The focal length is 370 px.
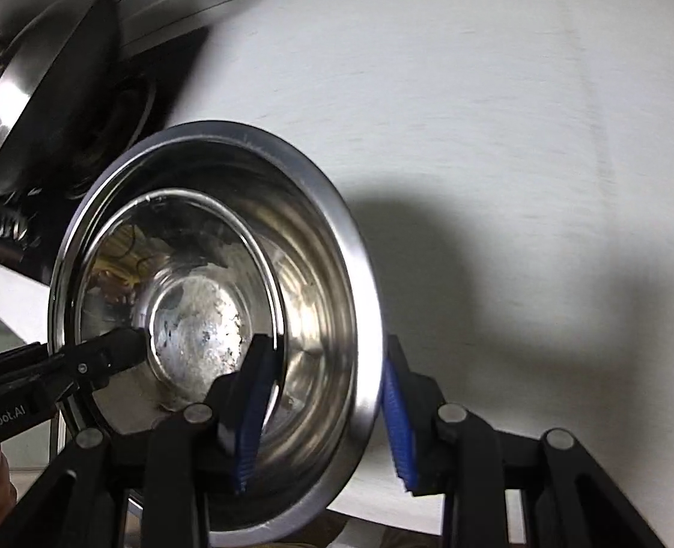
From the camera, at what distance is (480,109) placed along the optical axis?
10.15 inches

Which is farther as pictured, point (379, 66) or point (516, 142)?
point (379, 66)

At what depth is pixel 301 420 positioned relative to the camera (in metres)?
0.146

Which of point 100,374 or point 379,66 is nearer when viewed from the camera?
point 100,374

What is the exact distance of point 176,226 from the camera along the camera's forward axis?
17.0 centimetres

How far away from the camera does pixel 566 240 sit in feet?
0.713

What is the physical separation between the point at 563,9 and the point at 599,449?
0.389 meters

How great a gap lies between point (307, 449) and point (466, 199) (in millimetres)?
196

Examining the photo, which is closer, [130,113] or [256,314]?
[256,314]

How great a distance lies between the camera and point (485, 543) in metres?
0.046

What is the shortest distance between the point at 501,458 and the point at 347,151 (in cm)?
26.5

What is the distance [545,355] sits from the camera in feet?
0.683

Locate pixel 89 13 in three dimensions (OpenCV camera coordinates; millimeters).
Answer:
(-255, -263, 243)

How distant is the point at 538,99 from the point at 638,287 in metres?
0.165

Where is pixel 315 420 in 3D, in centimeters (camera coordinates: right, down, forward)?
(-0.9, 6.0, 14.2)

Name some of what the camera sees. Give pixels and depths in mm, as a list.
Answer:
- lidded wok [32, 101]: 228 mm
- steel bowl [199, 323]: 184 mm

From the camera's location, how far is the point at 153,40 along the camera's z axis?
0.471 metres

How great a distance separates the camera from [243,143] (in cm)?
13.5
